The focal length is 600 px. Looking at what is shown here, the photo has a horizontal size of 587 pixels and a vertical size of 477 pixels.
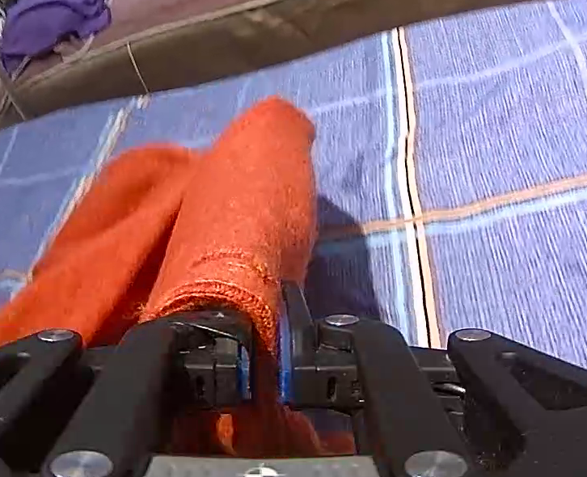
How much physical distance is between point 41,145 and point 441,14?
25.26 inches

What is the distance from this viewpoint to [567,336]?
27.0cm

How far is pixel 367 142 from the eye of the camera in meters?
0.434

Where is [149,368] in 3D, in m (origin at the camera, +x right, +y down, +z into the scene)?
(-0.020, 0.018, 0.081)

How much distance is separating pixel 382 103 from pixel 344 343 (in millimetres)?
387

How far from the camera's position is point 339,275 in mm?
357

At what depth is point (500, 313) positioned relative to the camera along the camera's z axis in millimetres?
298

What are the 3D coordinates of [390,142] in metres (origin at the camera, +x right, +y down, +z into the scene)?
(0.070, -0.067, 0.425)

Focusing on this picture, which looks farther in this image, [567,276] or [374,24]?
[374,24]

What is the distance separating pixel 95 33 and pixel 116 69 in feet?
0.342

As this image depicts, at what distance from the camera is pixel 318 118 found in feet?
1.566

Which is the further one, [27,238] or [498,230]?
[27,238]

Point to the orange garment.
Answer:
[239, 205]

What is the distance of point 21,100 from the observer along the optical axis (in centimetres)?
97.0

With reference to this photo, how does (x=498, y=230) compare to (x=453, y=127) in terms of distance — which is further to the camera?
(x=453, y=127)

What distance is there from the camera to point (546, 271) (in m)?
0.304

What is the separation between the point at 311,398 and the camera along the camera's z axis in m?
0.095

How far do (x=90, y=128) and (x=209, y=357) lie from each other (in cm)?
56.7
